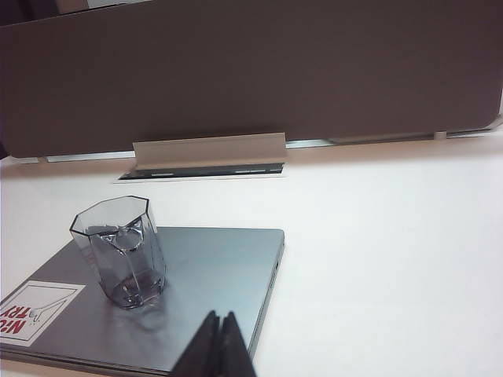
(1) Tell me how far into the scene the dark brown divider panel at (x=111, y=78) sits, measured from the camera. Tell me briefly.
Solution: Estimated at 80.5 cm.
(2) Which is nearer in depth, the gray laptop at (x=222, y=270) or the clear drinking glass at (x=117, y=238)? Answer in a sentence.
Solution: I'd say the clear drinking glass.
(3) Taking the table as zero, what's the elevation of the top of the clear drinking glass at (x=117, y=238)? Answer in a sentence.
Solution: It reaches 12.3 cm.
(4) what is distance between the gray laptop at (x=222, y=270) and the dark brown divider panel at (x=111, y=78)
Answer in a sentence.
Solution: It's about 58.2 cm.
